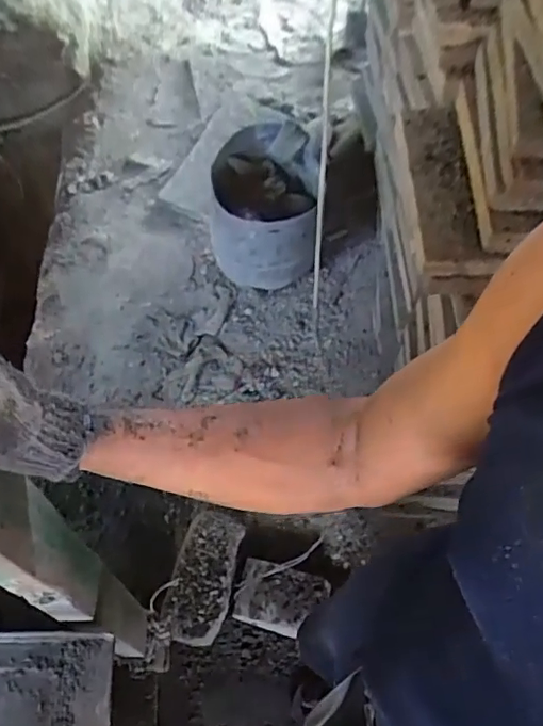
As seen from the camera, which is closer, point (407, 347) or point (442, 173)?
point (442, 173)

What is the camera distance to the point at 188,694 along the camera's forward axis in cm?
116.5

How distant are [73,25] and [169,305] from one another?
88.8 cm

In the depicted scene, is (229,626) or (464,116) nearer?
(464,116)

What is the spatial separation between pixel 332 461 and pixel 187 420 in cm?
11.4

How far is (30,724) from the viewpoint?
1.983 feet

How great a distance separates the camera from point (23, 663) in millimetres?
637

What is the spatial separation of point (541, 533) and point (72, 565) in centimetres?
47.4

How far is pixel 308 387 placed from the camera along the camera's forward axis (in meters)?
1.466

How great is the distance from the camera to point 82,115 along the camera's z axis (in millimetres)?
1984

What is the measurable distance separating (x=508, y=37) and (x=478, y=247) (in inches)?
10.15

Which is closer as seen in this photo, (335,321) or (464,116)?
(464,116)

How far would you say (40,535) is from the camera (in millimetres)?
501

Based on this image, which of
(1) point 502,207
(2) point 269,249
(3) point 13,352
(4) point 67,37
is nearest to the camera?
(1) point 502,207

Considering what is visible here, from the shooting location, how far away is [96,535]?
1.378 m

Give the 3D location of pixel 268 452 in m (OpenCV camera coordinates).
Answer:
(-0.003, 0.071, 0.453)

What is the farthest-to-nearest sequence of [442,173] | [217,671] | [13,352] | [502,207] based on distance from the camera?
[13,352] > [217,671] > [442,173] > [502,207]

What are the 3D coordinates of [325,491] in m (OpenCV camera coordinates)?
(0.040, 0.102, 0.461)

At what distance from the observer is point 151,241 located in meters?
1.697

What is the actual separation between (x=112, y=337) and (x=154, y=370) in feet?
0.483

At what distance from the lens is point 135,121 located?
1890mm

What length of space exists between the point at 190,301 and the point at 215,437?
1.180 m

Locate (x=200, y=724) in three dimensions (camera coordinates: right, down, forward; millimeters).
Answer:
(-148, 763, 1142)
